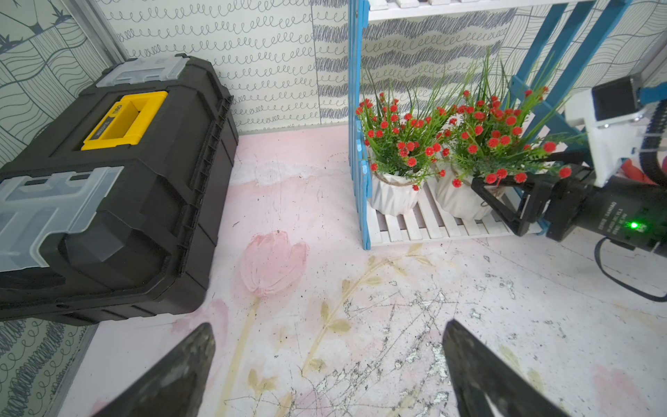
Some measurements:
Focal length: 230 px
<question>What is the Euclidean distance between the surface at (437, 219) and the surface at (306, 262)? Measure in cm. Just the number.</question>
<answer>22.7</answer>
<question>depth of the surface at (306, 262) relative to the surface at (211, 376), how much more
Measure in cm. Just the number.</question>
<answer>8.3</answer>
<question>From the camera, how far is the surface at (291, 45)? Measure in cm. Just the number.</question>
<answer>48.4</answer>
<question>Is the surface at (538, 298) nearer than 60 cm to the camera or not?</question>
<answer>Yes</answer>
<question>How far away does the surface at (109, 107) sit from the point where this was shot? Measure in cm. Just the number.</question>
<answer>34.1</answer>
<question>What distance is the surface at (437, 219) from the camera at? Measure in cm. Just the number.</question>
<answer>39.2</answer>
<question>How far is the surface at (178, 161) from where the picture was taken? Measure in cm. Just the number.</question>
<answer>31.5</answer>
